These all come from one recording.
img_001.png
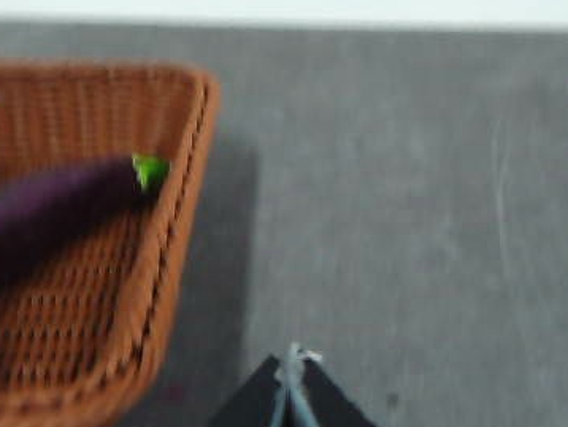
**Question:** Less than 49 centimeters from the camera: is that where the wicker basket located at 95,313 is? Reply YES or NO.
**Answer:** YES

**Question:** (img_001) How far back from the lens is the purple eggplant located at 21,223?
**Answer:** 31.1 centimeters

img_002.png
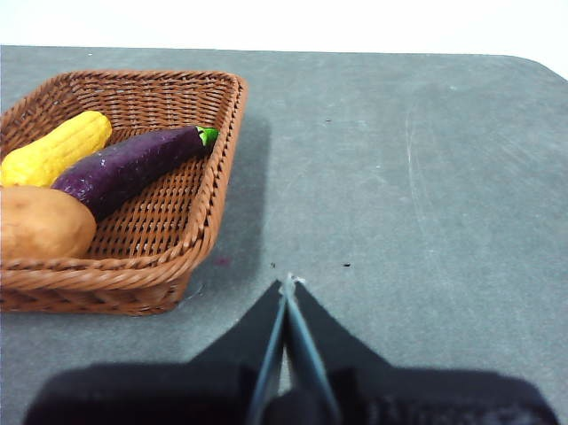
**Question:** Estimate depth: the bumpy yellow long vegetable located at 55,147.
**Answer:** 29.8 centimeters

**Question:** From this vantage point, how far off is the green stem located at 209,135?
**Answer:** 36.8 centimeters

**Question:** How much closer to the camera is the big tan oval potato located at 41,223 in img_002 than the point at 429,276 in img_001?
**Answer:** 15.0 centimeters

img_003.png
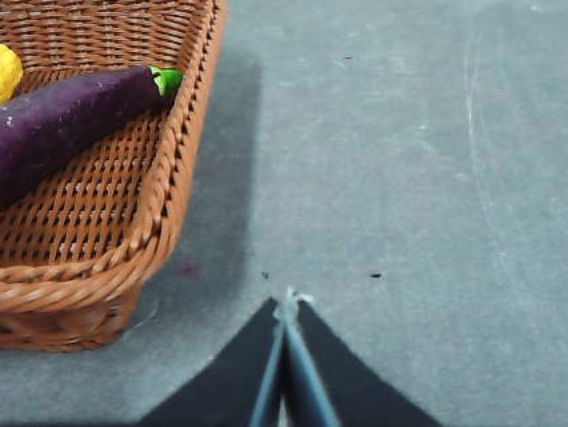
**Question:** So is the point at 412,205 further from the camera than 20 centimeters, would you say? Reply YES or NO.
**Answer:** YES

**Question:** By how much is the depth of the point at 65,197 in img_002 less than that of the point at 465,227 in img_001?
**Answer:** 16.9 centimeters

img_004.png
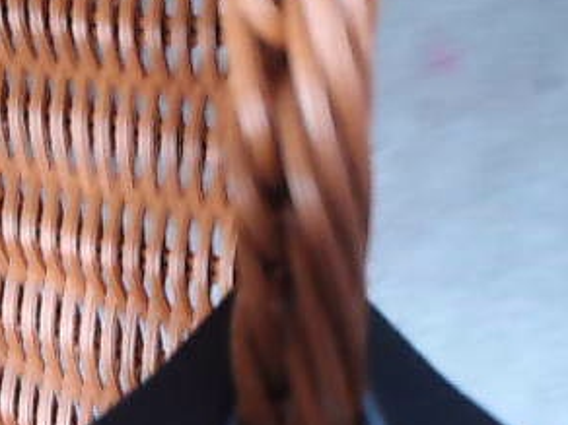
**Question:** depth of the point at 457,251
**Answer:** 31.9 centimeters

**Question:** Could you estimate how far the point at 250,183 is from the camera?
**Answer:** 8.8 centimeters

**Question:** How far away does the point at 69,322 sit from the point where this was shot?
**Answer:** 18.7 centimeters

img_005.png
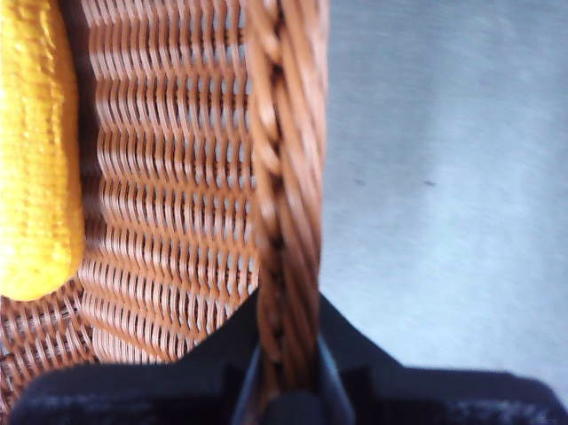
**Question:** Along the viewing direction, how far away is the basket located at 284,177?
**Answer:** 8.5 centimeters

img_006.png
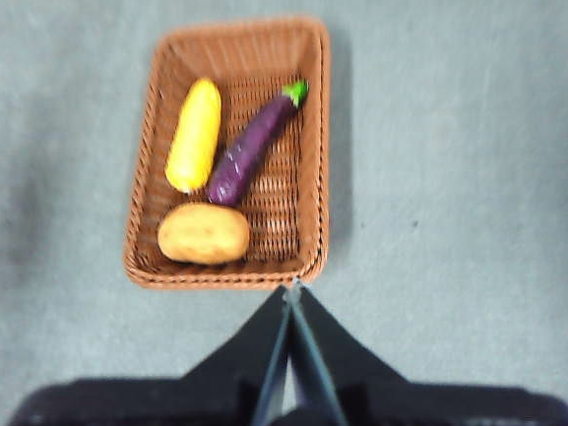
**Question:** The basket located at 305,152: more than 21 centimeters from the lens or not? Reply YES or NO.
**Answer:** YES

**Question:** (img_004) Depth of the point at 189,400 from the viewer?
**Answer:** 9.2 centimeters

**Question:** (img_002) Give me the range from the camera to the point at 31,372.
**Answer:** 21.1 centimeters

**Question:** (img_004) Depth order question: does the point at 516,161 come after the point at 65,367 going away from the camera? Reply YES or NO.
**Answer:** YES

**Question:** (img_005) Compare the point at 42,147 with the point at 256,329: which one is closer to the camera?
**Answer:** the point at 256,329

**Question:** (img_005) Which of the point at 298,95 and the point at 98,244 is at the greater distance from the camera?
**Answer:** the point at 98,244

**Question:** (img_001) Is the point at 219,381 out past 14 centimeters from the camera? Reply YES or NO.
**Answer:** YES

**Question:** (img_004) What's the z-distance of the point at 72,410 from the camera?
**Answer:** 18.9 centimeters

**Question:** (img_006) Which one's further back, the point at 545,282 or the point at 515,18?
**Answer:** the point at 515,18

